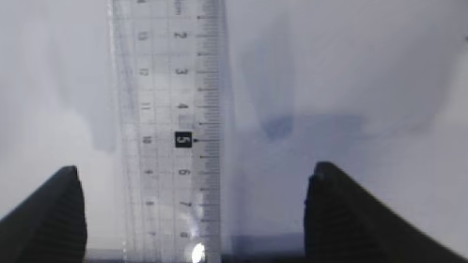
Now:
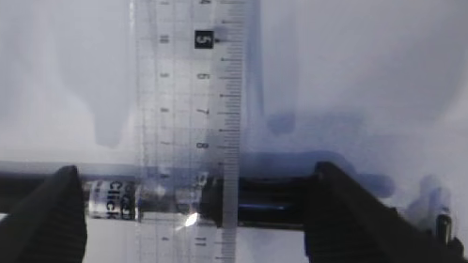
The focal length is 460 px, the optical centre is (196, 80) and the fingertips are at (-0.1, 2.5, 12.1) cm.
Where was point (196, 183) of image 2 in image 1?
out of view
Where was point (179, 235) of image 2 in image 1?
out of view
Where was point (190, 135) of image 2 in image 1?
[174, 226]
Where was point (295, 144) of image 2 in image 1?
[274, 226]
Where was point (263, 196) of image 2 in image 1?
out of view
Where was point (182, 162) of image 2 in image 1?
[168, 250]
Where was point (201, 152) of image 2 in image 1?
[185, 241]
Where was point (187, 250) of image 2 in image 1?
out of view
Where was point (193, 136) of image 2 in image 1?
[177, 226]
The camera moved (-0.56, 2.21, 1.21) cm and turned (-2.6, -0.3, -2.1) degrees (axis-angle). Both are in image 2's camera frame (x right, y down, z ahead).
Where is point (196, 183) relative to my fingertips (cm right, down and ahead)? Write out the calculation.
Same point in image 1: out of view, so can't triangulate
Estimated depth ≈ 13.6 cm
Right of the camera = (x − centre x) × depth / focal length = (196 − 196) × 13.6 / 460 = 0.0 cm
Down from the camera = (y − centre y) × depth / focal length = (183 − 80) × 13.6 / 460 = 3.0 cm
From the fingertips = (right, down, depth) − fingertips = (0.0, 3.0, 13.6) − (-0.1, 2.5, 12.1) = (0.1, 0.5, 1.5) cm
Between the fingers? maybe
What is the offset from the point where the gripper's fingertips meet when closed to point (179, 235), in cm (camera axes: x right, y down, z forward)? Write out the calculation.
Same point in image 1: out of view, so can't triangulate
Estimated depth ≈ 14.0 cm
Right of the camera = (x − centre x) × depth / focal length = (179 − 196) × 14.0 / 460 = -0.5 cm
Down from the camera = (y − centre y) × depth / focal length = (235 − 80) × 14.0 / 460 = 4.7 cm
From the fingertips = (right, down, depth) − fingertips = (-0.5, 4.7, 14.0) − (-0.1, 2.5, 12.1) = (-0.4, 2.2, 1.9) cm
Between the fingers? no
